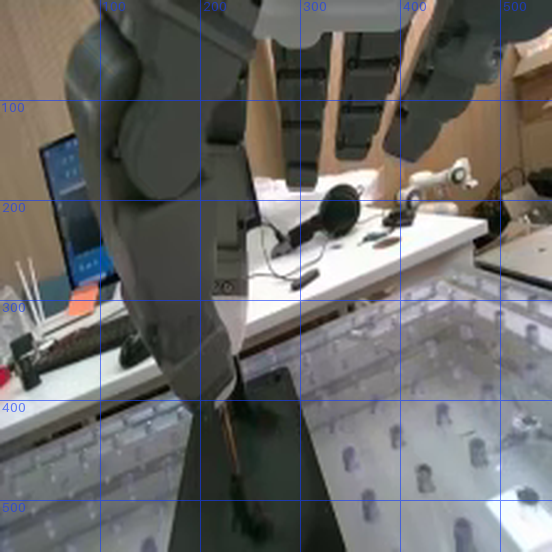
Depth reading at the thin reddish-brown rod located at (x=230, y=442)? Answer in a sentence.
That's 0.146 m.
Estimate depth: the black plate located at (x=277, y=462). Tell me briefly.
Roughly 0.162 m from the viewpoint.
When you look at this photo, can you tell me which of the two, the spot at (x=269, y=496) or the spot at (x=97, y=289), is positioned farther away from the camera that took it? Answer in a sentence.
The spot at (x=97, y=289) is farther.
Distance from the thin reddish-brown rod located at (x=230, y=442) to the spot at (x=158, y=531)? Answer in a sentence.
The distance is about 0.056 m.
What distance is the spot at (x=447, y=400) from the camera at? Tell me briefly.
About 0.172 m.
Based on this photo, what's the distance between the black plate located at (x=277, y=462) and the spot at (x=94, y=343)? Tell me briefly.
Roughly 0.709 m.
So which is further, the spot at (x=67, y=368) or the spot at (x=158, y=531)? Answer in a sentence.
It would be the spot at (x=67, y=368).
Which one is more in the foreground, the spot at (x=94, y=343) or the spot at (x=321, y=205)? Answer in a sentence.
The spot at (x=94, y=343) is the nearer one.
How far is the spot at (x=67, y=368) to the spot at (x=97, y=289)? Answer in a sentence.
That's roughly 0.243 m.
